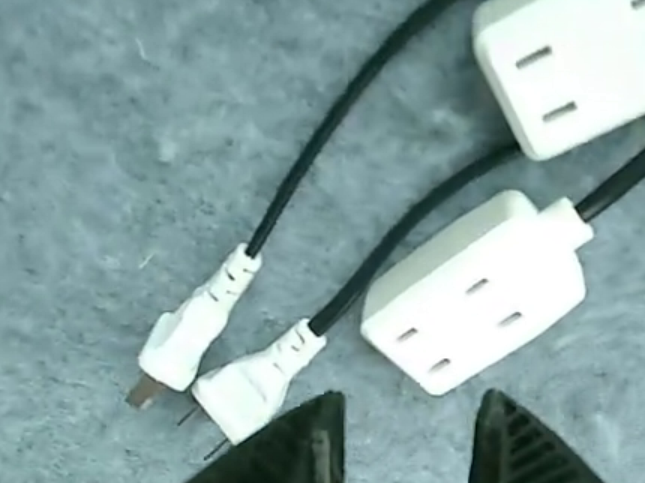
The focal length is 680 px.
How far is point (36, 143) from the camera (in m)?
0.160
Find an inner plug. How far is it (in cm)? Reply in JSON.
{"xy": [252, 384], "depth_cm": 18.0}
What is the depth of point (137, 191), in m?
0.165
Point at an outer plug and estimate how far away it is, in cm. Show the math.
Pixel: (188, 341)
Endpoints: (141, 407), (234, 249)
Apparent size = sqrt((234 - 141)^2 + (407 - 249)^2) = 183 px
Physical size ≈ 4.9 cm
Depth = focal length * physical size / apparent size = 680 * 4.9 / 183 = 18.2 cm
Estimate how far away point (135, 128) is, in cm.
15.6
